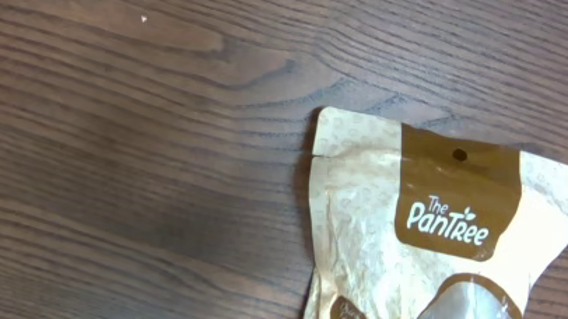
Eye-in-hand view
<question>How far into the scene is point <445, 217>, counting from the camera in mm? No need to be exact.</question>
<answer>236 millimeters from the camera.</answer>
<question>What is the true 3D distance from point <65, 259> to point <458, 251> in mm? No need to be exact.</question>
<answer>Estimated: 217 millimeters.</answer>
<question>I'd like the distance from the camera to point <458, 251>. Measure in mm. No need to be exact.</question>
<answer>The depth is 242 millimeters.</answer>
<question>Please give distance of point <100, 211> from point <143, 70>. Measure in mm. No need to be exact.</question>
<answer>Close to 83 millimeters.</answer>
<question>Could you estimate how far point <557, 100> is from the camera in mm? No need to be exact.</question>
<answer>Its depth is about 266 millimeters.</answer>
